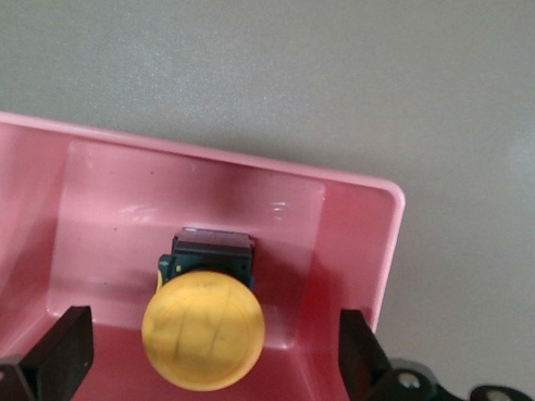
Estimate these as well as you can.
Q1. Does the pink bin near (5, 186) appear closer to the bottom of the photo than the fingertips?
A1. No.

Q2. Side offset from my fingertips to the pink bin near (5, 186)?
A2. Just about 7.7 cm left.

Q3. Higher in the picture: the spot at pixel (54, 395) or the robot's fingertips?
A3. In the picture, the robot's fingertips appear higher than the spot at pixel (54, 395).

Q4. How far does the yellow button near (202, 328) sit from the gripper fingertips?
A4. That's about 3.6 cm.

